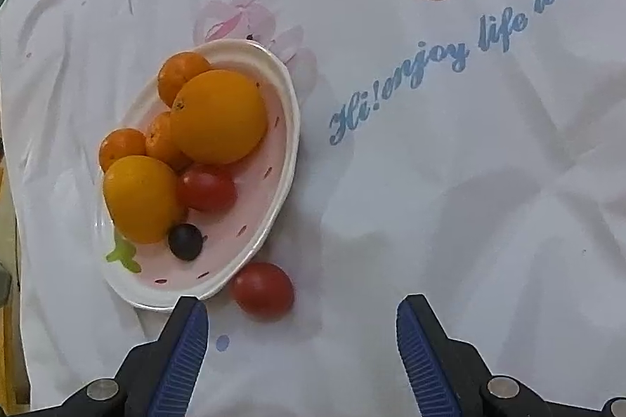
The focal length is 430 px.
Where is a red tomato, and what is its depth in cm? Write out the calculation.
Location: (261, 288)
Opposite edges: (242, 269), (285, 313)
Size in pixels = √((285 - 242)² + (313 - 269)²) = 62 px
Real size ≈ 3.3 cm
Depth = focal length × real size / size in pixels = 430 × 3.3 / 62 = 22.9 cm
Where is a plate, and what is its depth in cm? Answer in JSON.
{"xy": [265, 174], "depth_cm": 27.3}
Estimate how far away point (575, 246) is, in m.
0.157
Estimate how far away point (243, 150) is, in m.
0.267
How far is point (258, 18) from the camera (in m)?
0.309
